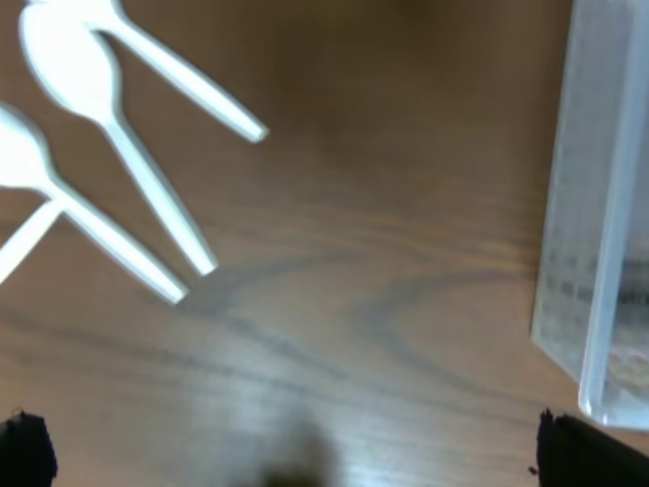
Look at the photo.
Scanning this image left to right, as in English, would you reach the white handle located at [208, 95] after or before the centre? before
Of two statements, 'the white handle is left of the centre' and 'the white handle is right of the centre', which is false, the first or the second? the second
